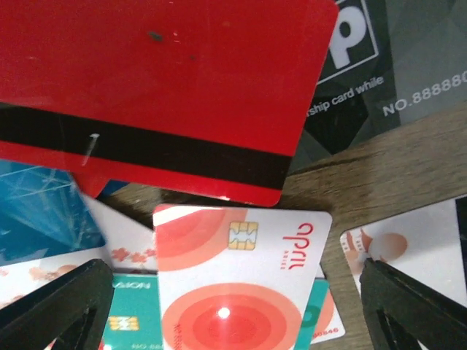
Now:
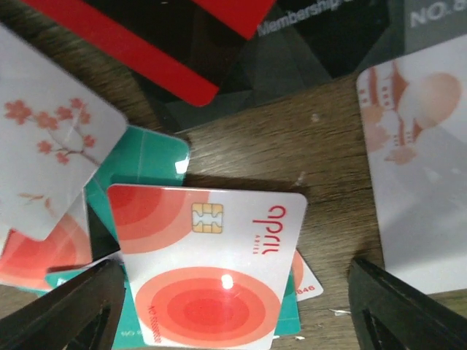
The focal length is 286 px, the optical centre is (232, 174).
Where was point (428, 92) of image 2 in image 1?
[386, 243]
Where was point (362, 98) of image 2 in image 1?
[343, 246]
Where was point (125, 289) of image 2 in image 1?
on the gripper
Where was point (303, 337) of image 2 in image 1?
out of view
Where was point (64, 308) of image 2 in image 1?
on the gripper
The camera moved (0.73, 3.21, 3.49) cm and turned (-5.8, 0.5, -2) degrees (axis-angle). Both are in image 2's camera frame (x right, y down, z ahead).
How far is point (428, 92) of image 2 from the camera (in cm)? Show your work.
Match in image 1: (386, 243)
Lens distortion: small
With the camera's turn undone = (386, 243) rotated by (5.8, -0.5, 2) degrees = (378, 218)
Disparity in y = 218 - 92 = 126 px
Pixels from centre = 218 - 174 = 44 px
Depth = (focal length * move down - pixels from centre * move ahead) / disparity = (286 * 3.21 - 44 * 3.49) / 126 = (918.06 - 153.56) / 126 = 764.5 / 126 = 6.1 cm
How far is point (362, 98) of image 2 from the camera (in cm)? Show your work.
Match in image 1: (343, 246)
Lens distortion: small
With the camera's turn undone = (343, 246) rotated by (5.8, -0.5, 2) degrees = (336, 219)
Disparity in y = 219 - 98 = 121 px
Pixels from centre = 219 - 174 = 45 px
Depth = (focal length * move down - pixels from centre * move ahead) / disparity = (286 * 3.21 - 45 * 3.49) / 121 = (918.06 - 157.05) / 121 = 761.01 / 121 = 6.3 cm
